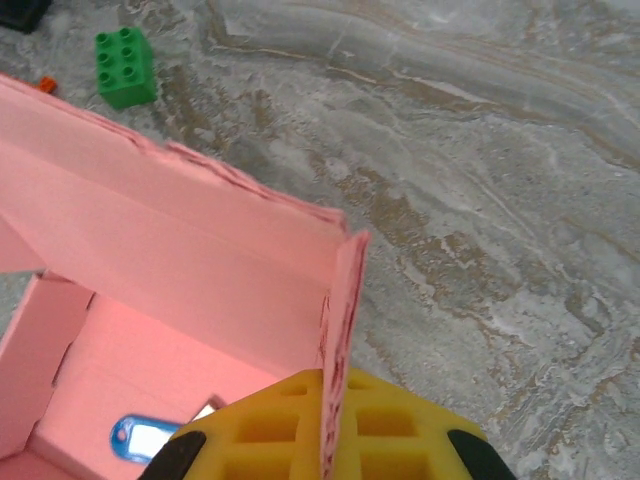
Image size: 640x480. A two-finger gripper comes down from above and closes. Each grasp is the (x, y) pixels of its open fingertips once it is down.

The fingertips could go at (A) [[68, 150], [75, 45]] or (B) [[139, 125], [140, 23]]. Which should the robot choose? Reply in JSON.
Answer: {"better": "B", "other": "misses"}

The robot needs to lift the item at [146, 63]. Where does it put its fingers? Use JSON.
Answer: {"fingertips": [[93, 82], [167, 65]]}

